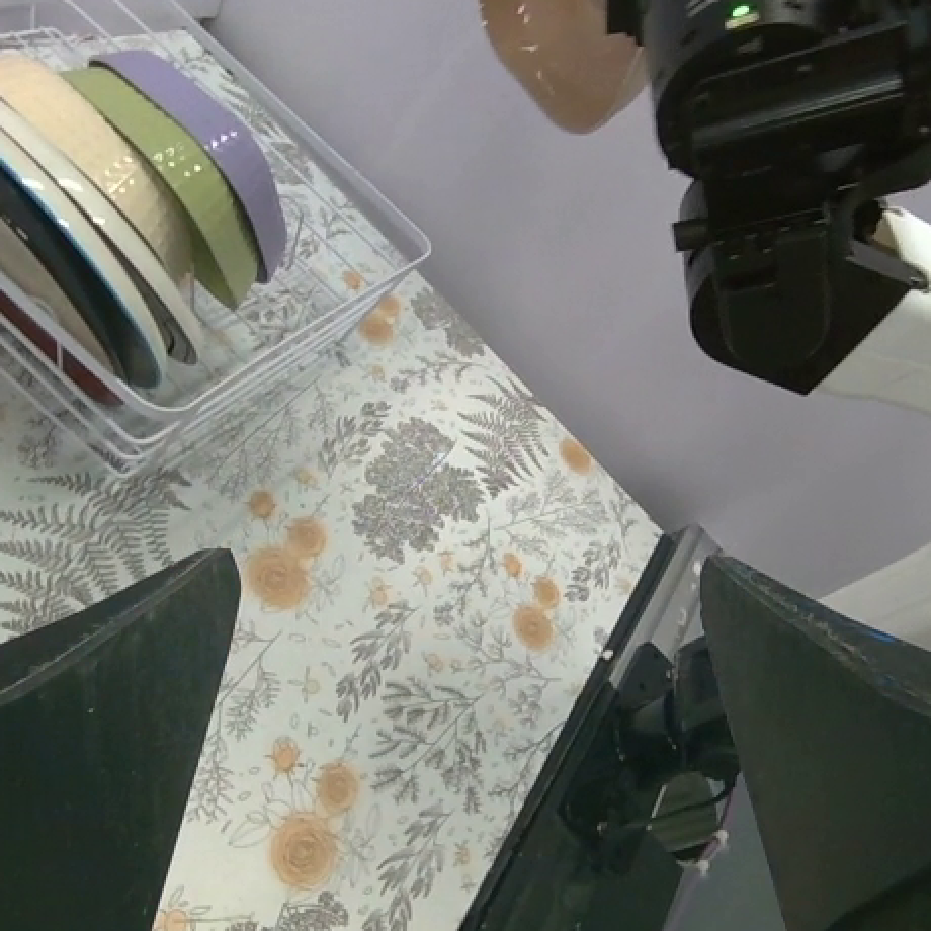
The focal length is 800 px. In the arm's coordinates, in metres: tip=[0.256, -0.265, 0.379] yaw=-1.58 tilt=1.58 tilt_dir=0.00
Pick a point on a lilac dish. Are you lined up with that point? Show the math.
Lilac dish: at (213, 124)
Spot straight below the gripper: (47, 914)
Offset right in the image ≈ -0.075 m (measured parallel to the ground, though from here the point appears right of the landing spot)
Offset up in the image ≈ 0.352 m
Image right, in the arm's axes = (cos(yaw), sin(yaw)) = (cos(-1.58), sin(-1.58)) = (-0.009, -1.000)
Image up, in the arm's axes = (-sin(yaw), cos(yaw)) = (1.000, -0.009)
Move = offset right * image right + offset up * image up = -0.075 * (-0.009, -1.000) + 0.352 * (1.000, -0.009) = (0.353, 0.072) m
New position = tip + move = (0.256, -0.265) + (0.353, 0.072) = (0.609, -0.193) m
Length of the move = sqrt(0.353^2 + 0.072^2) = 0.360 m
Lined up (within 0.02 m)? 0.360 >= 0.02, so no
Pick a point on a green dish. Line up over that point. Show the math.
Green dish: at (227, 256)
Spot straight below the gripper: (47, 914)
Offset right in the image ≈ -0.040 m (measured parallel to the ground, though from here the point appears right of the landing spot)
Offset up in the image ≈ 0.314 m
Image right, in the arm's axes = (cos(yaw), sin(yaw)) = (cos(-1.58), sin(-1.58)) = (-0.009, -1.000)
Image up, in the arm's axes = (-sin(yaw), cos(yaw)) = (1.000, -0.009)
Move = offset right * image right + offset up * image up = -0.040 * (-0.009, -1.000) + 0.314 * (1.000, -0.009) = (0.314, 0.037) m
New position = tip + move = (0.256, -0.265) + (0.314, 0.037) = (0.570, -0.228) m
Length of the move = sqrt(0.314^2 + 0.037^2) = 0.316 m
Lined up before moving (within 0.02 m)? 0.316 >= 0.02, so no
